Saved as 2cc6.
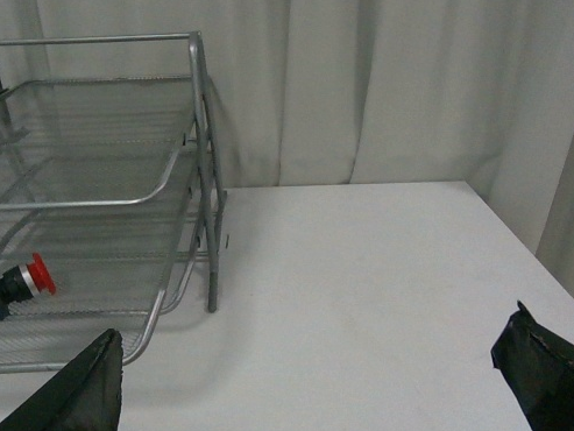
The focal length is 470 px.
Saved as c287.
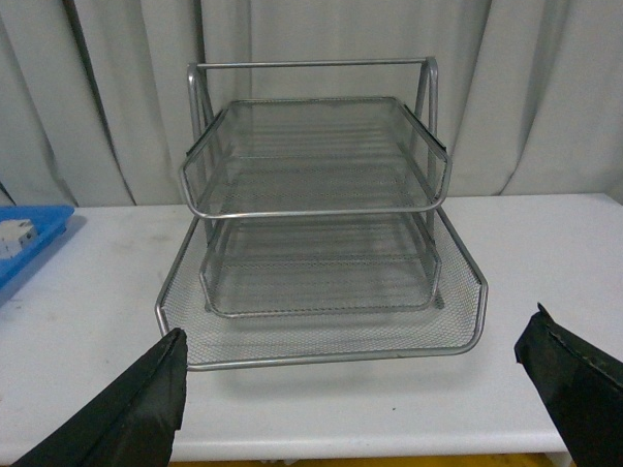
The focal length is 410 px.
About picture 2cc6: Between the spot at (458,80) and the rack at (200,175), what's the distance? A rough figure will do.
Straight line: 397 mm.

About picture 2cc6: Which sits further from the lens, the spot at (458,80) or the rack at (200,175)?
That's the spot at (458,80).

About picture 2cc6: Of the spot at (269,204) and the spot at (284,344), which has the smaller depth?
The spot at (284,344), it seems.

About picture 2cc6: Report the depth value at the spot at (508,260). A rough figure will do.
The depth is 587 mm.

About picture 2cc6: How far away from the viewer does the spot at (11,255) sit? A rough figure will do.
It's 566 mm away.

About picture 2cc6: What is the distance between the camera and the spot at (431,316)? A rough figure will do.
Around 497 mm.

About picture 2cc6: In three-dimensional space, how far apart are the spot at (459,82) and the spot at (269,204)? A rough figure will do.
About 317 mm, straight-line.

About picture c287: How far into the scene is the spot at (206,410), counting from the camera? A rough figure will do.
Looks like 382 mm.

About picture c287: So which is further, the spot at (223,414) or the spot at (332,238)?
The spot at (332,238) is the more distant one.

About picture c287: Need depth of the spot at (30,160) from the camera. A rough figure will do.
It's about 694 mm away.

